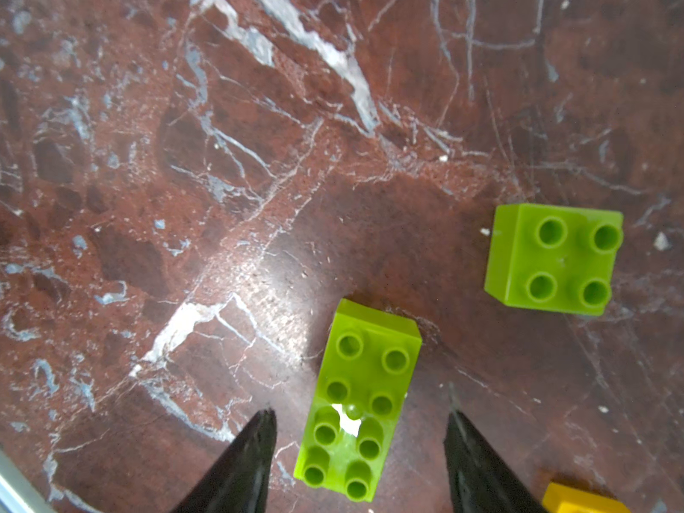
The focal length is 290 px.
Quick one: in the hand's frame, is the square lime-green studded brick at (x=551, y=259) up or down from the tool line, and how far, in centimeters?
Up 4.6 centimeters.
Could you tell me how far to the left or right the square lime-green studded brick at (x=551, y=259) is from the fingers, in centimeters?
Right 6.2 centimeters.
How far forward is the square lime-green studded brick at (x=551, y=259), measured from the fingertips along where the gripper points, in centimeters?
2.1 centimeters.
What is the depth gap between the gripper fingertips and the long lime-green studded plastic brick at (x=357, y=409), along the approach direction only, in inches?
0.3 inches.
